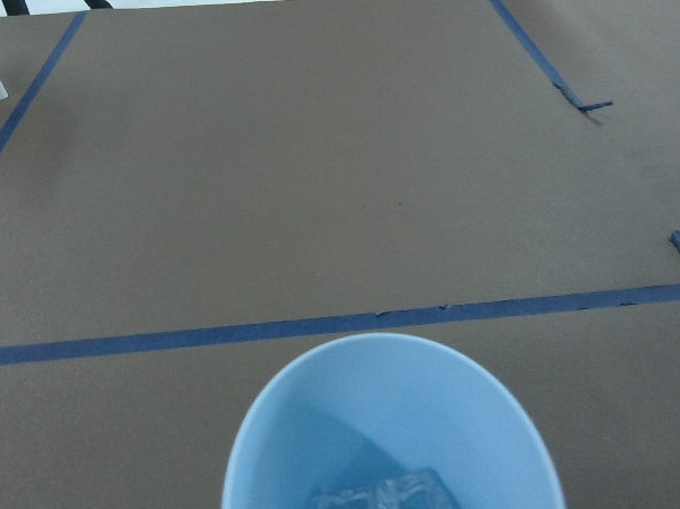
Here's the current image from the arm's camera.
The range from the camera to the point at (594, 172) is 0.34m.
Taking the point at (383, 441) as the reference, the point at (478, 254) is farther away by 0.11m.
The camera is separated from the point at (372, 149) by 0.38m.
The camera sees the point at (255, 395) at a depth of 0.25m.
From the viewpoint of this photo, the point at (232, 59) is 0.51m away.
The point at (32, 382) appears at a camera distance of 0.27m.
